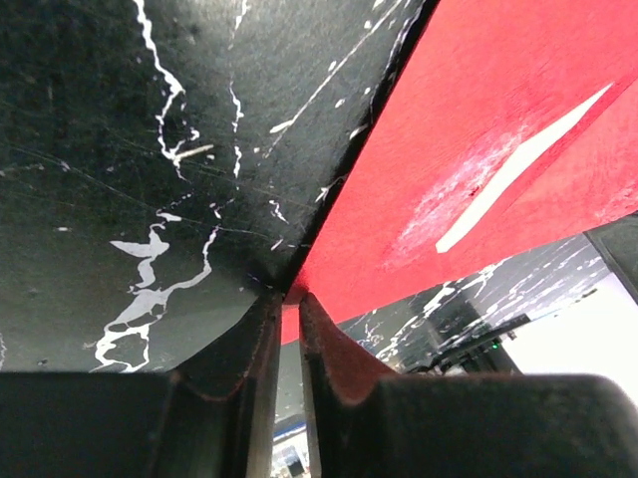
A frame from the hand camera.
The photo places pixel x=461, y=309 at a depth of 334 millimeters.
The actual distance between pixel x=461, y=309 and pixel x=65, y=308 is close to 291 millimeters.
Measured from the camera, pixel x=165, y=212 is 90 millimeters away.
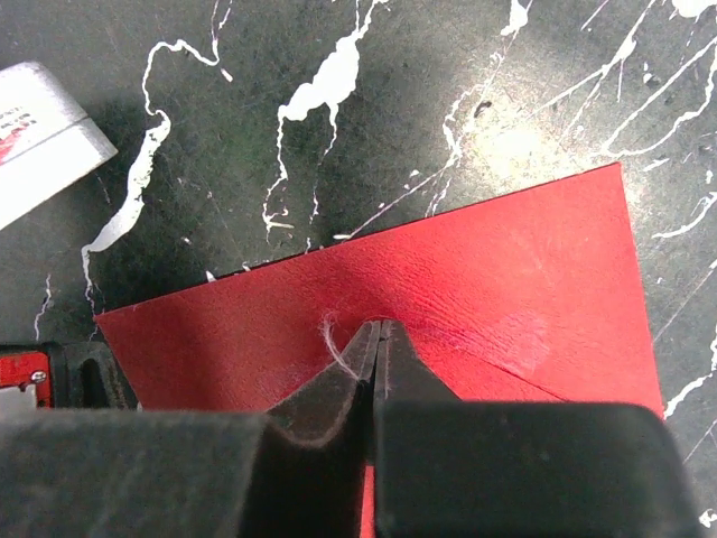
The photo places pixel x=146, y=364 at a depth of 163 millimeters.
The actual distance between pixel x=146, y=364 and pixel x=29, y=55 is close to 94 millimeters.
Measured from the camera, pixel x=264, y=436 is 35 millimeters away.
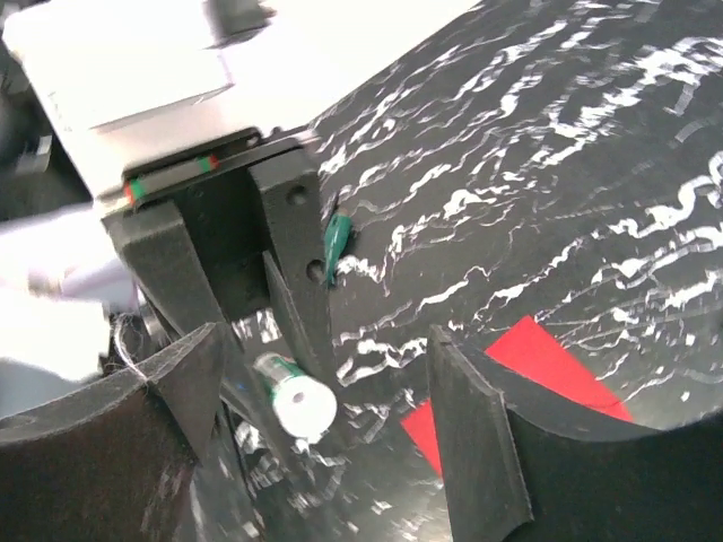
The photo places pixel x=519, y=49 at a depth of 613 millimeters.
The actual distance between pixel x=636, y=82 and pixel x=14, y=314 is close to 663 millimeters.
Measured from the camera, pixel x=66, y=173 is 222 millimeters away.
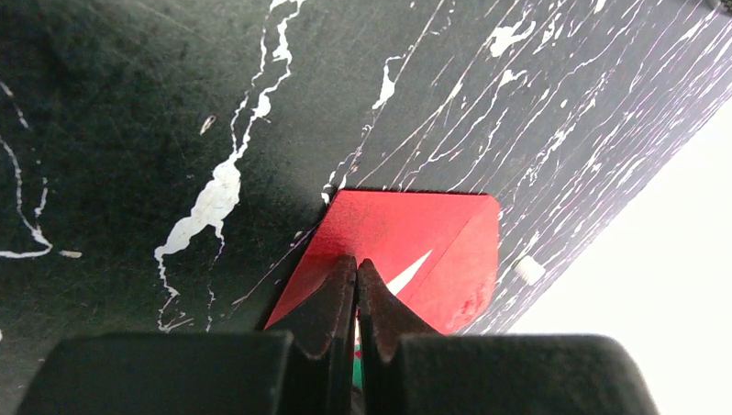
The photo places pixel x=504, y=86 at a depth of 142 millimeters.
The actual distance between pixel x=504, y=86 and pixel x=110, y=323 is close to 141 millimeters.
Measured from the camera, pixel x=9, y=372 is 84 millimeters away.
